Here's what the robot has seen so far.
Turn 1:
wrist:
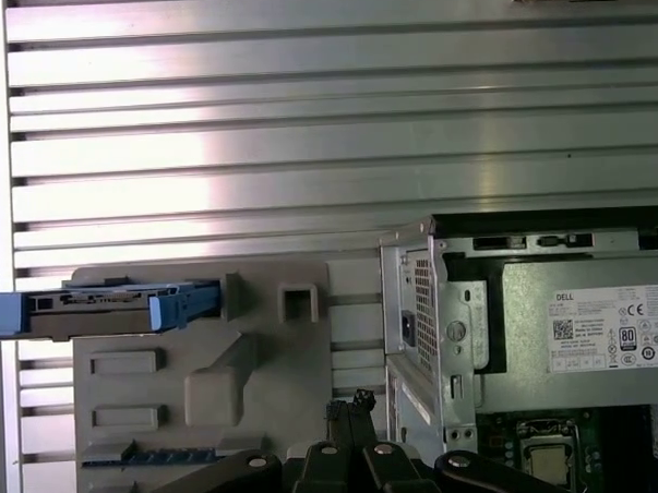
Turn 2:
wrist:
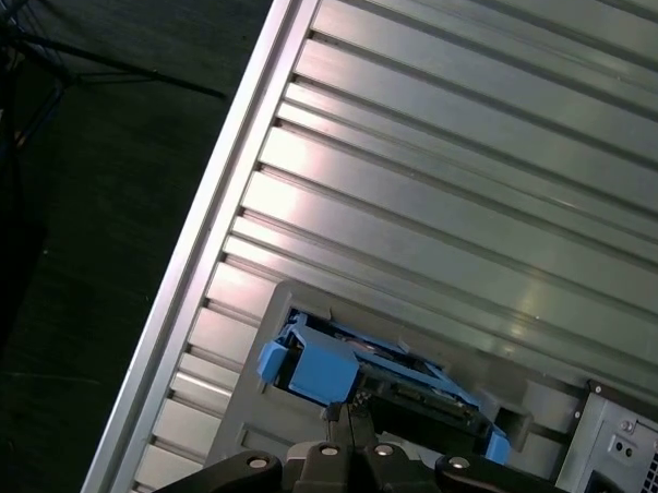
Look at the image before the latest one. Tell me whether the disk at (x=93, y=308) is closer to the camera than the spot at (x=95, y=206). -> Yes
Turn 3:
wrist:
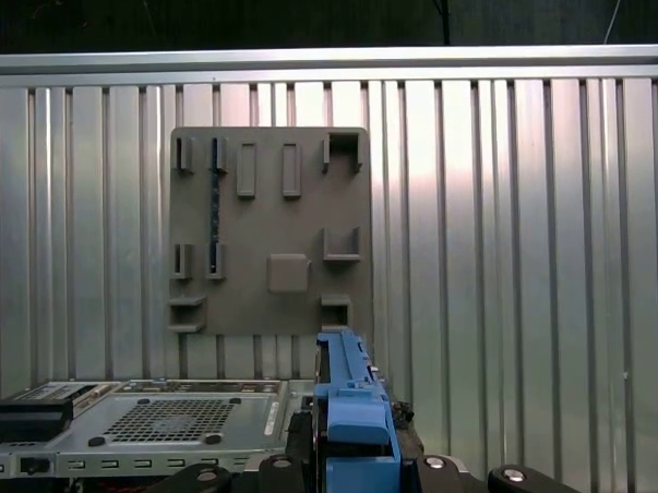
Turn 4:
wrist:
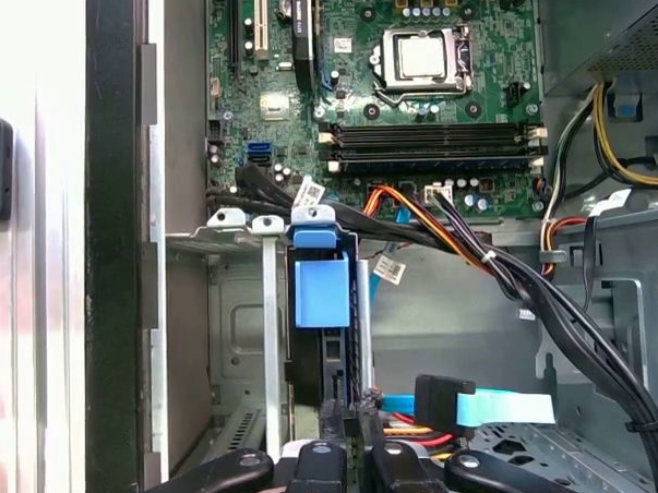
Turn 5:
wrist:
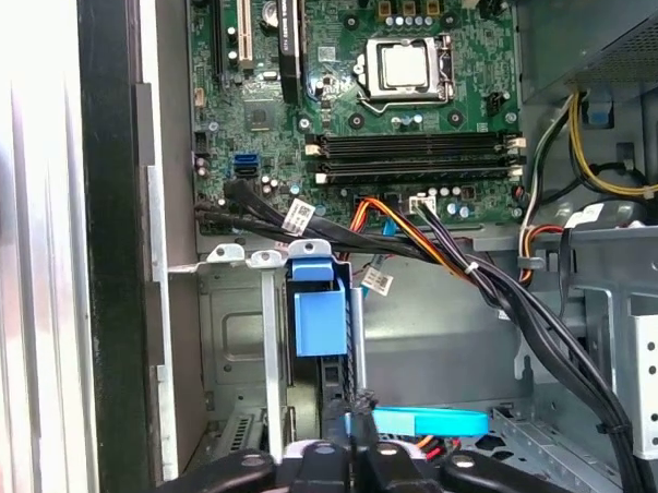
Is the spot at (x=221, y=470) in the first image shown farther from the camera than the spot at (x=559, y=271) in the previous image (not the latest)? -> No
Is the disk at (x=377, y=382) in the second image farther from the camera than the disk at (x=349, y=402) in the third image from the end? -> Yes
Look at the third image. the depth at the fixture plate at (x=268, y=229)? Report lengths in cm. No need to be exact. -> 45
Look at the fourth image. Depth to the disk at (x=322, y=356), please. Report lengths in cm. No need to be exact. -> 17
